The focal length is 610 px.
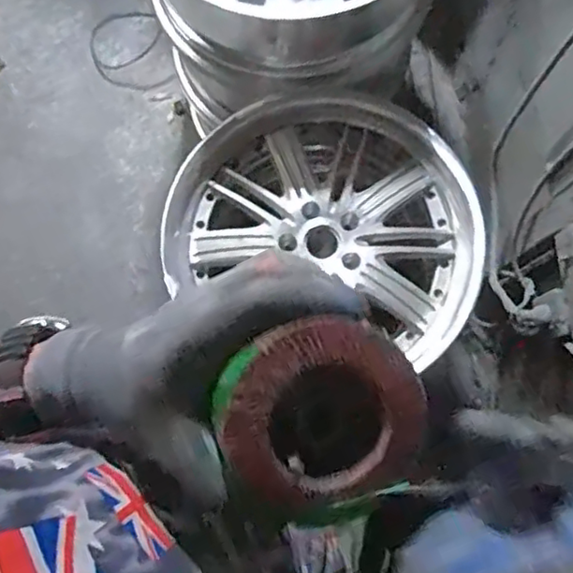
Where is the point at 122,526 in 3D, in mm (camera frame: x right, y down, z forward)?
(-83, 121, 309)

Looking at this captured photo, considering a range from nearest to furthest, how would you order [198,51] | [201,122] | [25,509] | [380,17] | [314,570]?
[25,509]
[314,570]
[380,17]
[198,51]
[201,122]

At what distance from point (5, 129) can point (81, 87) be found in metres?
0.201

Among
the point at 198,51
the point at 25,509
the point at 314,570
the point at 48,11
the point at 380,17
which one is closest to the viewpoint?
the point at 25,509

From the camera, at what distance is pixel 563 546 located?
24.6 cm

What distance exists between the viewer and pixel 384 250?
3.180ft

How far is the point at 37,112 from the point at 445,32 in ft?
3.138

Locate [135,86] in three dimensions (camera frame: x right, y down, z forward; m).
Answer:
(-0.356, -0.470, 1.438)

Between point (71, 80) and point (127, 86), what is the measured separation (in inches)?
5.43

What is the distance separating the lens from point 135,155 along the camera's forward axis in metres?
1.414

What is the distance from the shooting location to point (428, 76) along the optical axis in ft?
4.708

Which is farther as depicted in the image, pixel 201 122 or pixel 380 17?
pixel 201 122

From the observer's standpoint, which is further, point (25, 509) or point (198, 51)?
point (198, 51)

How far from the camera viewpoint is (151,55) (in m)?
1.419

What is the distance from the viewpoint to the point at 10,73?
1.449m

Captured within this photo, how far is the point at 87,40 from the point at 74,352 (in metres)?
1.311

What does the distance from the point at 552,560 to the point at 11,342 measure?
308 millimetres

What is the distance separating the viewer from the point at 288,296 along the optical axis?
28.9 centimetres

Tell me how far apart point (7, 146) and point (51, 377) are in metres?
1.237

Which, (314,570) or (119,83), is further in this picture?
(119,83)

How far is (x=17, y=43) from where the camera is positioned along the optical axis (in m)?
1.455

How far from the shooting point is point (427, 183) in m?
1.003

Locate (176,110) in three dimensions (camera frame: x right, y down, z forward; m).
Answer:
(-0.253, -0.406, 1.407)
